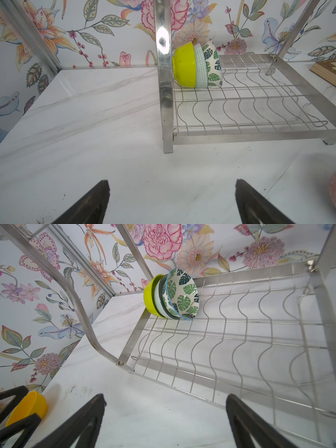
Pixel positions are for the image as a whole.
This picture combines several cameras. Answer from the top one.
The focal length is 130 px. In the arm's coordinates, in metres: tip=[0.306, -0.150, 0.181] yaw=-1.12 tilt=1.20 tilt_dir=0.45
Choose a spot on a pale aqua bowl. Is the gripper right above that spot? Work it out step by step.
Pale aqua bowl: at (200, 68)
Where the gripper would land: (171, 218)
Offset right in the picture: about 0.074 m
Offset up in the picture: about 0.262 m
Picture right, in the arm's axes = (cos(yaw), sin(yaw)) = (cos(-1.12), sin(-1.12)) = (0.436, -0.900)
Picture up, in the arm's axes = (-sin(yaw), cos(yaw)) = (0.900, 0.436)
Move = offset right * picture right + offset up * picture up = 0.074 * (0.436, -0.900) + 0.262 * (0.900, 0.436) = (0.268, 0.048) m
New position = tip + move = (0.306, -0.150) + (0.268, 0.048) = (0.574, -0.102) m
Length of the move = sqrt(0.268^2 + 0.048^2) = 0.272 m
Lined up (within 0.02 m)? 0.272 >= 0.02, so no
